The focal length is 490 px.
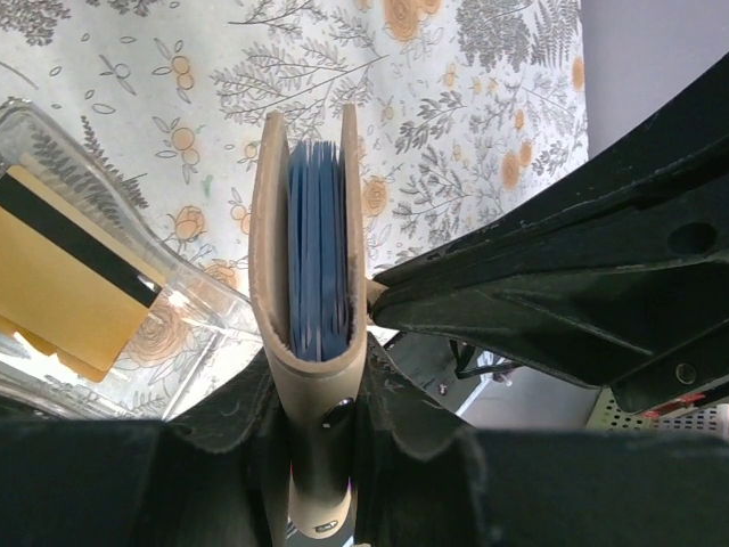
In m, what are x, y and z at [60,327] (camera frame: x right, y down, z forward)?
(-0.136, 0.024, 0.209)

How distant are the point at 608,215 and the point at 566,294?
0.076 ft

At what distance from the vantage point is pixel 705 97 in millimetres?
118

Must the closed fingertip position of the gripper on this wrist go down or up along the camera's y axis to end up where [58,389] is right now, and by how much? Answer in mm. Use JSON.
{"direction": "down", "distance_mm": 33}

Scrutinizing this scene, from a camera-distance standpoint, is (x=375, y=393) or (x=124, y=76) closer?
(x=375, y=393)

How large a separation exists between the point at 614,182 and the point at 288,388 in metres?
0.095

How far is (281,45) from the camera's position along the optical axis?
291 mm

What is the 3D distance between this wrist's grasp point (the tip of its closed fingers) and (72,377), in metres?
0.145

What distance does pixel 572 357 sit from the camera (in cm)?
15.3

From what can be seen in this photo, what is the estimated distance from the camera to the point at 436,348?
451 mm

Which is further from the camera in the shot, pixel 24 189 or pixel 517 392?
pixel 517 392

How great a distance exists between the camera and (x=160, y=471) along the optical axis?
33 millimetres

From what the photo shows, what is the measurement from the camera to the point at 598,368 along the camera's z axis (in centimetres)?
15.3

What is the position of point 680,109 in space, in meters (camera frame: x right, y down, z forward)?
(0.075, -0.039, 0.121)

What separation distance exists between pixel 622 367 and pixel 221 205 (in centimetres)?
21.0

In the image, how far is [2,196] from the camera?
18.8 centimetres

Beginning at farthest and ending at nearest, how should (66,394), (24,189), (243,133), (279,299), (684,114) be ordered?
(243,133) > (66,394) > (24,189) > (684,114) > (279,299)

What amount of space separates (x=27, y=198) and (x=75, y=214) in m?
0.020

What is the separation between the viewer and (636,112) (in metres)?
0.663

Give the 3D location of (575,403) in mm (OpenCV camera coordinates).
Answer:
(319, 198, 760)

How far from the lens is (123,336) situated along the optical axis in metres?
0.231

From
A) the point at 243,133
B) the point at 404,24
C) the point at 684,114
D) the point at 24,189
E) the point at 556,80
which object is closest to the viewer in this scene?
the point at 684,114

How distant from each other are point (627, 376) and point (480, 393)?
0.390 m

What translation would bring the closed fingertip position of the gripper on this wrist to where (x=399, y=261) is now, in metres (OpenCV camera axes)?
(0.039, -0.030, 0.251)

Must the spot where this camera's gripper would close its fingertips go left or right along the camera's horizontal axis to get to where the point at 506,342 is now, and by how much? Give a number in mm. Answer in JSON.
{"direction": "right", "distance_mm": 55}

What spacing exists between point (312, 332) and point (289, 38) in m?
0.261

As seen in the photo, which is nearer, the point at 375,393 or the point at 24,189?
the point at 375,393
